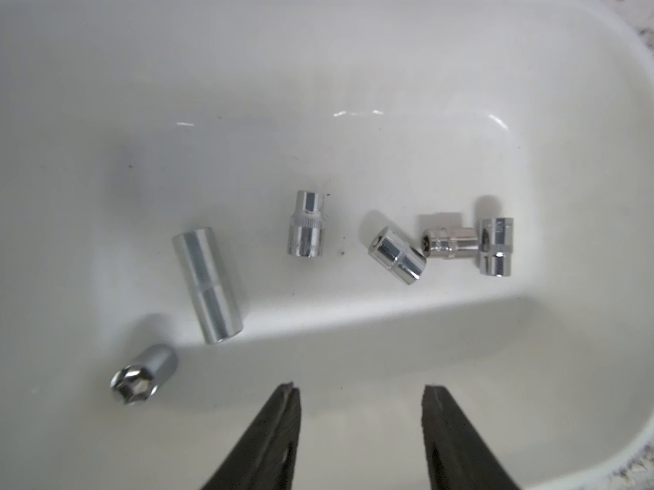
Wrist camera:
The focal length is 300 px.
| distance from camera to the hex-mouthed socket near (x=142, y=376) (cm) | 13 |
| the short socket near (x=306, y=230) range from camera (cm) | 15 |
| the long socket near (x=207, y=287) tip-to-tip length (cm) | 5 |
| distance camera to the storage box (cm) | 11 |
